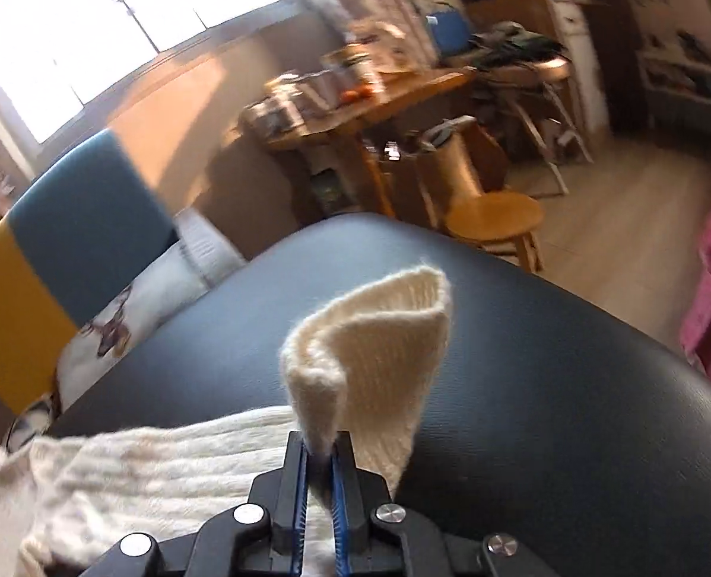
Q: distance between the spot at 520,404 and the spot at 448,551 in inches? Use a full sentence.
The straight-line distance between the spot at 520,404 and the spot at 448,551 is 5.0 inches.
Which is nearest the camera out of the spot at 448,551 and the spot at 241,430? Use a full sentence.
Depth-wise, of the spot at 448,551 and the spot at 241,430, the nearer is the spot at 448,551.
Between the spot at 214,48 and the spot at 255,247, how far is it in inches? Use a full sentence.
The direct distance between the spot at 255,247 and the spot at 214,48 works out to 29.5 inches.
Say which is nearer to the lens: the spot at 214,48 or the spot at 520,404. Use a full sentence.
Out of the spot at 214,48 and the spot at 520,404, closest to the camera is the spot at 520,404.
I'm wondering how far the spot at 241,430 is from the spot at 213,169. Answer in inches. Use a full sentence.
The distance of the spot at 213,169 from the spot at 241,430 is about 43.3 inches.
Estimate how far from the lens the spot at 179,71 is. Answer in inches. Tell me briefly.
The spot at 179,71 sits 37.8 inches from the camera.
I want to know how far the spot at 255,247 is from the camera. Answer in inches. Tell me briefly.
The spot at 255,247 sits 49.0 inches from the camera.
